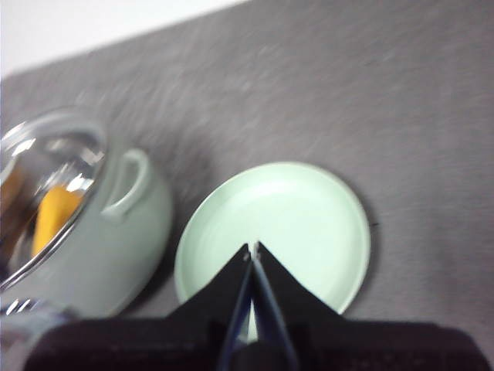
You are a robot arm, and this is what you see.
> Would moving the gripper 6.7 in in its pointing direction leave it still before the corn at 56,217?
yes
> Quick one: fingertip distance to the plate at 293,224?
I estimate 9.7 in.
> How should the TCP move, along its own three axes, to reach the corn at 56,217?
Move 8.8 in to the left, 4.2 in down and 9.5 in forward.
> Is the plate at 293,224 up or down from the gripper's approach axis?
You'd move down.
